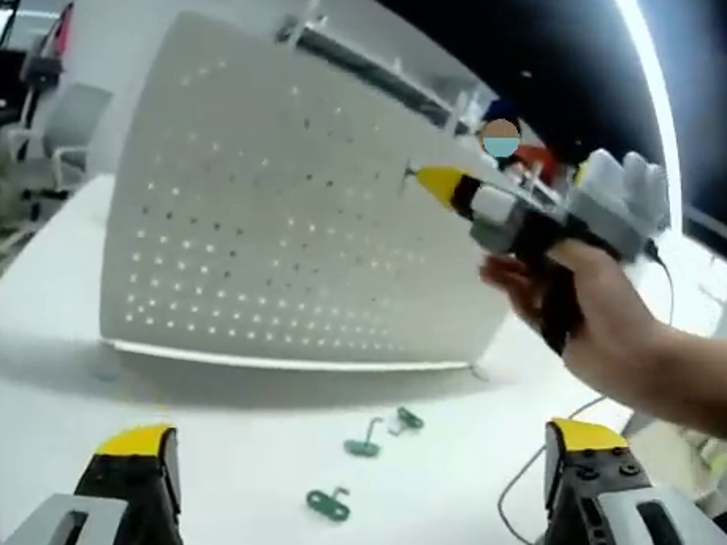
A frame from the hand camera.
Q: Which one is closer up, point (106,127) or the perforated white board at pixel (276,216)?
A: The perforated white board at pixel (276,216)
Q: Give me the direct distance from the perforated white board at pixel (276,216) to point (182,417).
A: 0.237 m
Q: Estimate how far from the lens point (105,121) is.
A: 1.690 m
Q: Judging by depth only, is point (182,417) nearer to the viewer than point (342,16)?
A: Yes
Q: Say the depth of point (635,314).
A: 0.154 m
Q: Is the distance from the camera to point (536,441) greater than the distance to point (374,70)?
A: No
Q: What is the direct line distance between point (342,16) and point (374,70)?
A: 0.687 m
